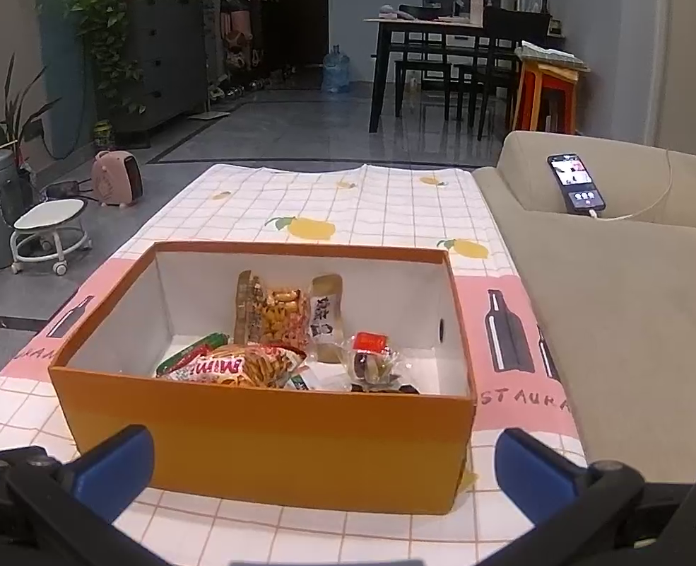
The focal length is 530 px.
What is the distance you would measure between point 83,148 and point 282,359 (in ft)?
9.663

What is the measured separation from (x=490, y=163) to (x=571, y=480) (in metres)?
2.808

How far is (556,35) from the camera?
2925 mm

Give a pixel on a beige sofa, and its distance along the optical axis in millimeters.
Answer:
[674, 339], 555 millimeters

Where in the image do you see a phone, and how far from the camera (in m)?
[575, 183], 0.966 m

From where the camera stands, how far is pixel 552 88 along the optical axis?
2485mm

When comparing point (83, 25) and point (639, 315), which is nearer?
point (639, 315)

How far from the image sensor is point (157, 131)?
3404mm

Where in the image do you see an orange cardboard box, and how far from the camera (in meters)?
[264, 445], 0.335 meters

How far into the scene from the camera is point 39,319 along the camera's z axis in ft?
4.306

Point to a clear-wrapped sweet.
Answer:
(370, 360)

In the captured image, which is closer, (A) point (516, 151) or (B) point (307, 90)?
(A) point (516, 151)

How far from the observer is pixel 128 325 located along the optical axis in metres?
0.455

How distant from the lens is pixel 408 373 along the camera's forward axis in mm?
505

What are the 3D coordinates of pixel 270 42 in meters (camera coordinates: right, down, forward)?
(-0.841, -2.707, 5.482)

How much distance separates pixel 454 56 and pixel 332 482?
12.871ft

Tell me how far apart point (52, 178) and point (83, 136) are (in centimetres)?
47.8

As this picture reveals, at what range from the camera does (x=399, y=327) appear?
1.736ft

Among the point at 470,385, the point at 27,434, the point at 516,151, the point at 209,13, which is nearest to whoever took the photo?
the point at 470,385

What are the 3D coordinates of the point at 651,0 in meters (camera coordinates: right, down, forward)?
(1.431, -1.335, 1.928)

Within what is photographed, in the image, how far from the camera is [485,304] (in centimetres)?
62.3
